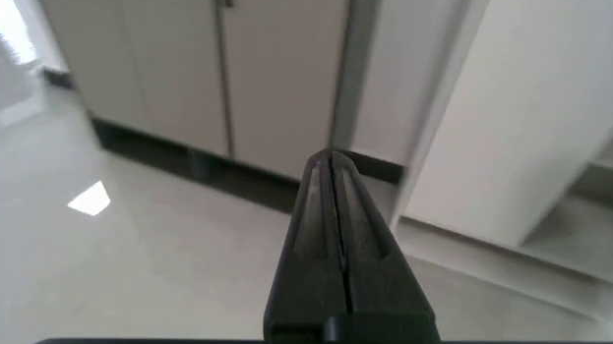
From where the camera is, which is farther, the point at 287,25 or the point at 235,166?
the point at 235,166

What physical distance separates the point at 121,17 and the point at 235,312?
2.231 ft

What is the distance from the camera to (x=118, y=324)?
65.3 centimetres

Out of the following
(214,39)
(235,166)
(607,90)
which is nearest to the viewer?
(607,90)

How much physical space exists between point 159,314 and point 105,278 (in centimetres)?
16.2

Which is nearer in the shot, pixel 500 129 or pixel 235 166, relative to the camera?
pixel 500 129

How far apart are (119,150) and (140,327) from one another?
22.16 inches

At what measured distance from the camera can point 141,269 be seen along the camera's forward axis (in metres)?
0.737

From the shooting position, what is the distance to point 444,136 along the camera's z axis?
2.038 feet

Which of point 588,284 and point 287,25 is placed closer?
point 287,25

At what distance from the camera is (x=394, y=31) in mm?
788

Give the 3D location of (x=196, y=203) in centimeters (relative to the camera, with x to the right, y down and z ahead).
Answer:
(-30.3, 8.8, 87.9)

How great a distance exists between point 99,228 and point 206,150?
330 mm

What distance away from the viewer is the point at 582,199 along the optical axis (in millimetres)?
741

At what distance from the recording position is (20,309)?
0.666m

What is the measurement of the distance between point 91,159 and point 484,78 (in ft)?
3.436

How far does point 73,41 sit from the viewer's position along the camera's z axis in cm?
77.7

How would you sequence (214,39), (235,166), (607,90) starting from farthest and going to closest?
1. (235,166)
2. (214,39)
3. (607,90)

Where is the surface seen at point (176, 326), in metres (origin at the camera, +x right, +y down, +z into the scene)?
(-0.268, 0.320, 0.654)

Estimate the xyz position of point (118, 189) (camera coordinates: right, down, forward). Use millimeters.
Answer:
(-532, 49, 900)

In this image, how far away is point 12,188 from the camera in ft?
2.905

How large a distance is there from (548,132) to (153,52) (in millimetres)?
800

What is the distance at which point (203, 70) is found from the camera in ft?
2.315
